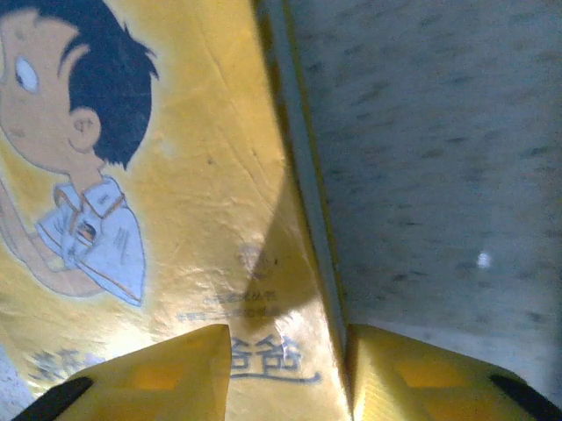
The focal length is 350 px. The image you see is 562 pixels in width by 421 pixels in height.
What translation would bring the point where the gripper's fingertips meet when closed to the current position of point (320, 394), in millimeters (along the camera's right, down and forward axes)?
(9, 15, 1)

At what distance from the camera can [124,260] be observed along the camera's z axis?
9.6 cm

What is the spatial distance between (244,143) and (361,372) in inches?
2.26

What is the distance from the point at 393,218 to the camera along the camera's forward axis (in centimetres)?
8.6

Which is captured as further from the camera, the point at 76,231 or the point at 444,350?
the point at 76,231

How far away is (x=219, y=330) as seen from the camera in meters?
0.084

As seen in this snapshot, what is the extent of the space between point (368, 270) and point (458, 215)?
1.07 inches

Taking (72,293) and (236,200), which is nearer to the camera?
(236,200)

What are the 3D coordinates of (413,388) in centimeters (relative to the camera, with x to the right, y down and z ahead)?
(2.3, 3.1, 6.0)

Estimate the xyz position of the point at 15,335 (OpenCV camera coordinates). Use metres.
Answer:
(-0.103, 0.047, 0.132)

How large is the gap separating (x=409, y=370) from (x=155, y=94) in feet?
0.257

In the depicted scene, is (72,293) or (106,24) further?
(72,293)

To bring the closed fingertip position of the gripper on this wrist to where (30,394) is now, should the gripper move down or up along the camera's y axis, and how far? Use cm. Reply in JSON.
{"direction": "down", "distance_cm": 4.7}

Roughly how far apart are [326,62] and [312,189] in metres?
0.028

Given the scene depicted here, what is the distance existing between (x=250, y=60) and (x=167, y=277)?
0.198ft

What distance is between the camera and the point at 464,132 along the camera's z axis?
0.074 m

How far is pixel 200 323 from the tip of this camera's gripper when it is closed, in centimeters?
2.5

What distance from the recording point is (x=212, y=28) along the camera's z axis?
64 mm

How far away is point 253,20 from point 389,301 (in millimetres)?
77

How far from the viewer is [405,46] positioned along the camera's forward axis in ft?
0.231

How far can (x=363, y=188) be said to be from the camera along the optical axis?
85 mm

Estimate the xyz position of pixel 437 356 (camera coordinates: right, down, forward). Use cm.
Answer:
(3.2, 2.9, 7.0)

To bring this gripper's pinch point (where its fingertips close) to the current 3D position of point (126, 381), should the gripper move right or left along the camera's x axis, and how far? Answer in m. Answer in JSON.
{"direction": "left", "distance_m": 0.031}

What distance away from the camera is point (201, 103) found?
0.071m

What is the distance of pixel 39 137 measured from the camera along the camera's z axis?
86 millimetres
